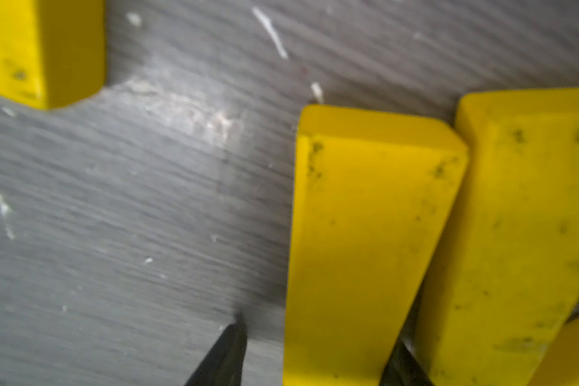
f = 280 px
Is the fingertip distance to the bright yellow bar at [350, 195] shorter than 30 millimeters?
No
